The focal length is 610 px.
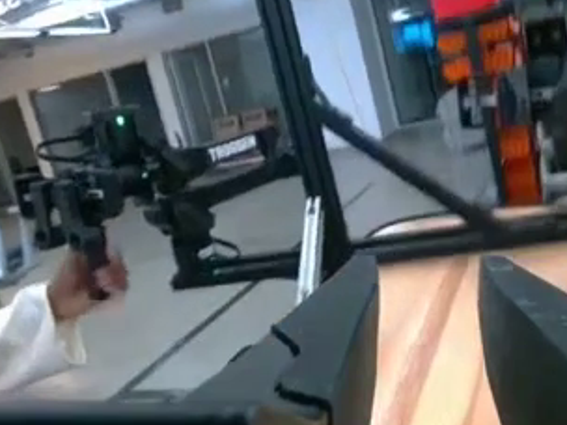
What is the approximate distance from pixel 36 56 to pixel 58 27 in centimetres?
35.4

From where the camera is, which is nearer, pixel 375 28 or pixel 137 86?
pixel 375 28

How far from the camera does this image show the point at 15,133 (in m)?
6.031

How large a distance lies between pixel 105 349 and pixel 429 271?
122.69 inches

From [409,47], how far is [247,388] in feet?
18.654

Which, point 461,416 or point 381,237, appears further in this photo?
point 381,237

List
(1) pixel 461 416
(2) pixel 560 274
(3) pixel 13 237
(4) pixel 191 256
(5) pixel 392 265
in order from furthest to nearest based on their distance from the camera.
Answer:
(3) pixel 13 237 > (4) pixel 191 256 > (5) pixel 392 265 > (2) pixel 560 274 > (1) pixel 461 416

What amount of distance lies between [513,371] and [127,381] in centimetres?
313.0

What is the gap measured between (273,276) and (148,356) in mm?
2533

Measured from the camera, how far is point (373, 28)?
5457 mm

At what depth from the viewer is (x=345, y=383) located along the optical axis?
0.067m

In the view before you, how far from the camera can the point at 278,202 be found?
1.129 metres

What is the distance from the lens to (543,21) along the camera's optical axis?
22.20 inches

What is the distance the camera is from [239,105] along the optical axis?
5.786 m

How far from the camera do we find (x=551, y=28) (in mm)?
559

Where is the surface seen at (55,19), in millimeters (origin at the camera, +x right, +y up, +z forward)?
(-2123, 1832, 5923)

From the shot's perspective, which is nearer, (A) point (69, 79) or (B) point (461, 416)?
(B) point (461, 416)

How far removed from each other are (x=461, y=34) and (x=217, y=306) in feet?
7.028

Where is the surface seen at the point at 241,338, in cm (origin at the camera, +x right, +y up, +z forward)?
(-19.3, -63.0, 313.2)

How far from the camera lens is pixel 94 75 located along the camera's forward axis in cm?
594.2

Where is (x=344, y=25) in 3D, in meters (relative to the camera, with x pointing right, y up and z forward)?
(0.581, 1.756, 5.531)

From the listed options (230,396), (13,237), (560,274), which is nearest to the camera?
(230,396)

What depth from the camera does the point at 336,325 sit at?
0.077m
